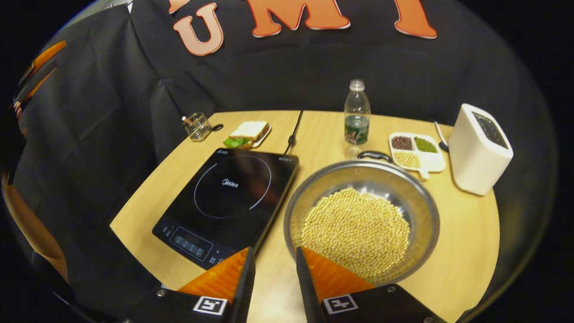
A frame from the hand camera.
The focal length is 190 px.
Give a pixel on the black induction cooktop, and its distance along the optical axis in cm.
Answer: (x=228, y=202), 36 centimetres
